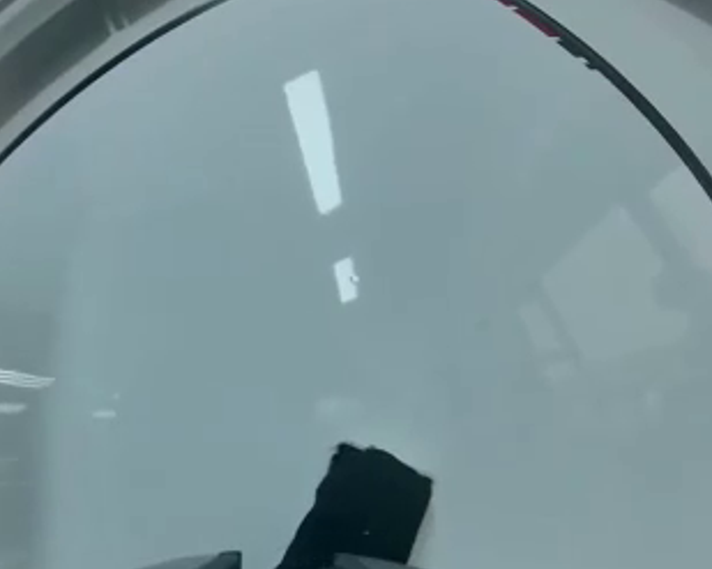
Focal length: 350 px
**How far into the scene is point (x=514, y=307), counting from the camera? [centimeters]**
22.1 cm or so.

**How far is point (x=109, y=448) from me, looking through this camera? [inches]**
7.5 in or so.

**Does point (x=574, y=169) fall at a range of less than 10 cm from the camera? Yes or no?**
No

